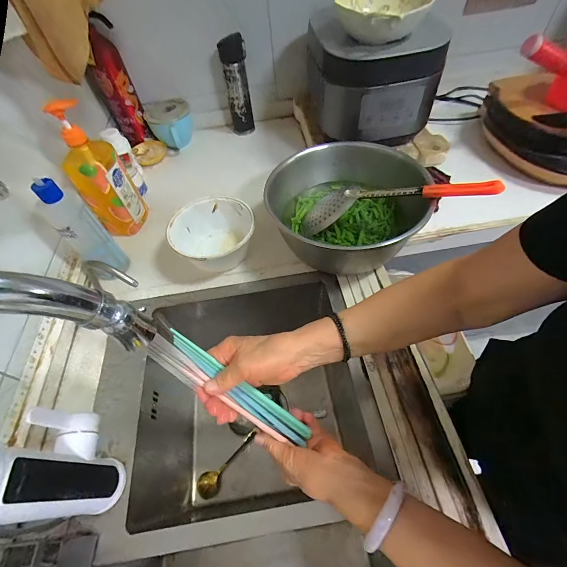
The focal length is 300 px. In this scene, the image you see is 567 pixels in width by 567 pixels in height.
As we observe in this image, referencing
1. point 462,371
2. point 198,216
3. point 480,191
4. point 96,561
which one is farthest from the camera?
point 198,216

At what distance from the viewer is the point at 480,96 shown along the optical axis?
0.885 m

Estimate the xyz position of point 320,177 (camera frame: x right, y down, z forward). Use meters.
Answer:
(0.080, -0.229, 0.640)

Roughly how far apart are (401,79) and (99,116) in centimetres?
75.0

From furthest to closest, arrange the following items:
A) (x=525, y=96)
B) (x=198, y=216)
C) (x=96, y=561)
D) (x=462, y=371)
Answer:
1. (x=525, y=96)
2. (x=198, y=216)
3. (x=462, y=371)
4. (x=96, y=561)

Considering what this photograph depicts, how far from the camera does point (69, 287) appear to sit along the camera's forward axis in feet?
0.556

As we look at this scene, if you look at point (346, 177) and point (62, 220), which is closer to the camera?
point (62, 220)

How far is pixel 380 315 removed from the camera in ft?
1.060

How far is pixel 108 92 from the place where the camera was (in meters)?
0.748

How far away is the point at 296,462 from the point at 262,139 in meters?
0.814

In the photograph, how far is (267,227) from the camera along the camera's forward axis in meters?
0.624

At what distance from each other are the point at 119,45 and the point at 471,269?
107.2cm

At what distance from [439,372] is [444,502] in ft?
0.896

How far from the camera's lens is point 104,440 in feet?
1.413

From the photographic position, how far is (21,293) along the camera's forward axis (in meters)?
0.153

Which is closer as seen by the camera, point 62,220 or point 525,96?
point 62,220

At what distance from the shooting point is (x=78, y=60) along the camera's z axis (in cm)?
45.2

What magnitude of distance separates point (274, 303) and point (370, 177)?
335 mm

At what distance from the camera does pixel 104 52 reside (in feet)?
2.292

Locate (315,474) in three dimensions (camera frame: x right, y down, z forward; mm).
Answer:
(35, 210, 324)

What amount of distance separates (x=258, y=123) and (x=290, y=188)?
400 mm

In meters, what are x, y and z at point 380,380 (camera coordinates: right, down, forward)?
(0.146, 0.147, 0.447)

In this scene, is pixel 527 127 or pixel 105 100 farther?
pixel 105 100
